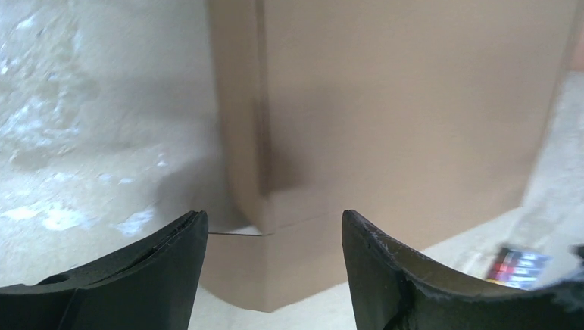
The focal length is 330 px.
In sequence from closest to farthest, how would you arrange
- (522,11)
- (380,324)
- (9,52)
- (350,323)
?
(380,324) → (9,52) → (522,11) → (350,323)

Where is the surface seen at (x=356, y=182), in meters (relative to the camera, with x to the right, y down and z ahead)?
(0.037, 0.010, 0.189)

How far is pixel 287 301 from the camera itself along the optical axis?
19.2 cm

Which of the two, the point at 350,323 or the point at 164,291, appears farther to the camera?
the point at 350,323

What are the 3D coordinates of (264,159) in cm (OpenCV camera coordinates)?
(-1.4, -0.3, 16.1)

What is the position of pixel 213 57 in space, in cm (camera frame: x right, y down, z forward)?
(-4.4, -6.1, 18.3)

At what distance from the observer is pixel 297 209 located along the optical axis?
0.573 feet

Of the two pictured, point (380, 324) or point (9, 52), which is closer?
point (380, 324)

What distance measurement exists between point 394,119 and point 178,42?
0.128 m

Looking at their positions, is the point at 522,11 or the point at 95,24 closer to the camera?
the point at 95,24

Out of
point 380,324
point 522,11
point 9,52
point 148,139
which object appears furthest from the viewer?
point 522,11

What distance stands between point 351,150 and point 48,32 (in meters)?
0.157

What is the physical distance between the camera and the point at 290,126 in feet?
0.534

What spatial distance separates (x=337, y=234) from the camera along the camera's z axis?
0.193m

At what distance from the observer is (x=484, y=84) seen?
8.57 inches

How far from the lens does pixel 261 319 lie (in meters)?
0.271

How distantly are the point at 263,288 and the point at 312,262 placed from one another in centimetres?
3.2

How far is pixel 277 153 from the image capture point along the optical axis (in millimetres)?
163

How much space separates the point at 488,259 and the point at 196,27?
1.517 feet

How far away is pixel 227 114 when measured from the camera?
18.6cm

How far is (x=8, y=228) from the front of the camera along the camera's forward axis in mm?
163

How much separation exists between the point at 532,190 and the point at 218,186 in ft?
1.417

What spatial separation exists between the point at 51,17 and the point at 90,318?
145 millimetres
